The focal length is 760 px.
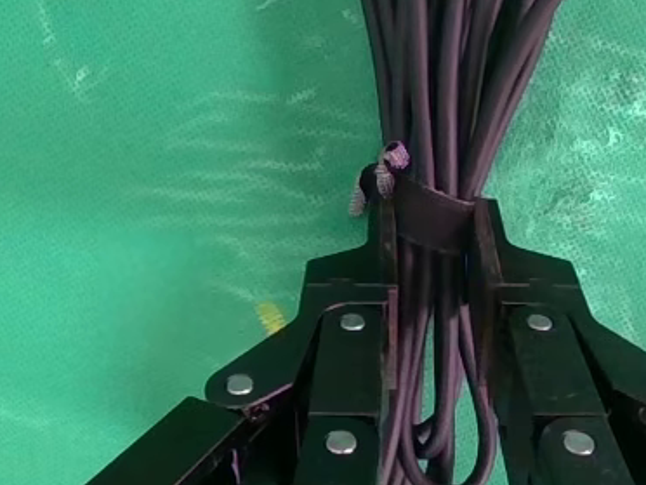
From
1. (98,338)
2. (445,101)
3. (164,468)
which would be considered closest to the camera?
(164,468)

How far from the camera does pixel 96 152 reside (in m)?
0.185

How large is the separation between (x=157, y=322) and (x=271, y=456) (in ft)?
0.300

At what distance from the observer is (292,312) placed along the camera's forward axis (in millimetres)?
190

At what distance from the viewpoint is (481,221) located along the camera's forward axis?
0.146 m

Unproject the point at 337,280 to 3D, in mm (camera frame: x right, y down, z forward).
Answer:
(3, 7, 135)

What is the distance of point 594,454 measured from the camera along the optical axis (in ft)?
0.296

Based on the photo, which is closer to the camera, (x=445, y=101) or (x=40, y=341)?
(x=445, y=101)

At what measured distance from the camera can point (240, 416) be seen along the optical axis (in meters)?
0.105

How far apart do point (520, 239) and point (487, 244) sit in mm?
42

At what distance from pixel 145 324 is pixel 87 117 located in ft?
0.173

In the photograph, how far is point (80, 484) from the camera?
21.1 centimetres

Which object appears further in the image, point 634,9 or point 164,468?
point 634,9

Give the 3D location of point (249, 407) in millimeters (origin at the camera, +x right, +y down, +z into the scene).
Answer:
(-10, 22, 106)

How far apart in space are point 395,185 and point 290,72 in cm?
4.0

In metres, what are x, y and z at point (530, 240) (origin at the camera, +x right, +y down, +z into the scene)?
(0.050, 0.000, 0.178)

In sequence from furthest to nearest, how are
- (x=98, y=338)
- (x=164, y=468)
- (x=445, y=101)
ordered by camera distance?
(x=98, y=338) → (x=445, y=101) → (x=164, y=468)

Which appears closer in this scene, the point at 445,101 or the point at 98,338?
the point at 445,101

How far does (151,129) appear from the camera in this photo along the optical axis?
18.2 cm

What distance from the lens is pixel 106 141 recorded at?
184 mm

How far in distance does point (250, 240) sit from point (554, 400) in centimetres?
10.1

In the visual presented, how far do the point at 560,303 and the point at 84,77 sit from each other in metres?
0.121

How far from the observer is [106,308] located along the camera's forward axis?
0.642ft
